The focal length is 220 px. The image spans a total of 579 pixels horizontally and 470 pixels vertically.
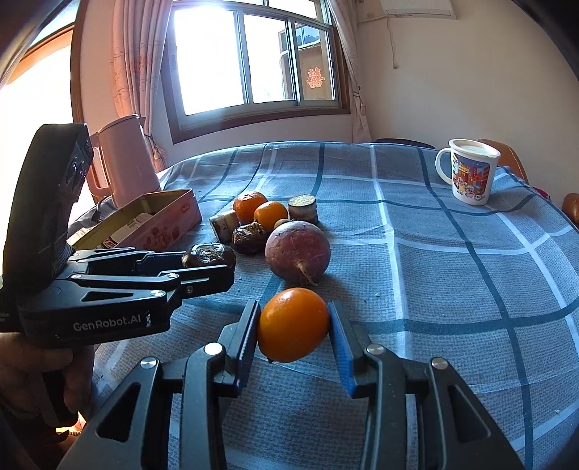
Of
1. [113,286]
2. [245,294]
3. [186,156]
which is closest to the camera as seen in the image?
[113,286]

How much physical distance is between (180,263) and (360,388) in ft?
0.525

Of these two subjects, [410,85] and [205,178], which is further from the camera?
[410,85]

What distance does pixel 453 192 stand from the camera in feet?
1.024

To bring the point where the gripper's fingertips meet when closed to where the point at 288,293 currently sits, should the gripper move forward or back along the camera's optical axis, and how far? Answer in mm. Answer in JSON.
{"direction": "back", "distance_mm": 18}

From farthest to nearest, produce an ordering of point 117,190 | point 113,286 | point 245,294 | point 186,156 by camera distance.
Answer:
point 186,156
point 117,190
point 245,294
point 113,286

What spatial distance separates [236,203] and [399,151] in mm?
336

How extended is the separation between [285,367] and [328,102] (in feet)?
7.654

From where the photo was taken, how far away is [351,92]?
188.8cm

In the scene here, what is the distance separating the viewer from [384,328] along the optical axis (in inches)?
5.41

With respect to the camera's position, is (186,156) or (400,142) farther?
(400,142)

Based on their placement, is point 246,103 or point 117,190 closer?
point 117,190

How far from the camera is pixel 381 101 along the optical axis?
6.329 feet

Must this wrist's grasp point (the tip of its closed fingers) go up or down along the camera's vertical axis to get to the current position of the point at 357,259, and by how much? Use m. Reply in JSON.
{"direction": "up", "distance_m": 0.027}

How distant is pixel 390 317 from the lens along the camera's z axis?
143 millimetres

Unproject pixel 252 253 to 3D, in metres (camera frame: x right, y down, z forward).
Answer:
(-0.041, 0.005, 0.225)

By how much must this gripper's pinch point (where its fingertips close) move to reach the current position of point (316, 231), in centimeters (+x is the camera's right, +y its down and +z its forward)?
(1.7, -5.0, 3.9)

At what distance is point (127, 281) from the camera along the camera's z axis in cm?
9.1

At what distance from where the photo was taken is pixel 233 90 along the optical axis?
1238 millimetres

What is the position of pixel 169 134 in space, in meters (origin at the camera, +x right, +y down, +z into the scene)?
(-0.696, -0.652, 0.997)

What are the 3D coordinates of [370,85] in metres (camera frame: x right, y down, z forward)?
(0.888, -1.858, 1.892)

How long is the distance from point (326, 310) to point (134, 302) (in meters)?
0.090

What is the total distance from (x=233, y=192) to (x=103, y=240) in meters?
0.257

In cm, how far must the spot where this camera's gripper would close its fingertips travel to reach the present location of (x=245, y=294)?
6.6

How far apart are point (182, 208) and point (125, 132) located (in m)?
0.334

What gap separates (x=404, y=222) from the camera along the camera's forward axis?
24.4 cm

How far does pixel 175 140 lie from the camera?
1.041 m
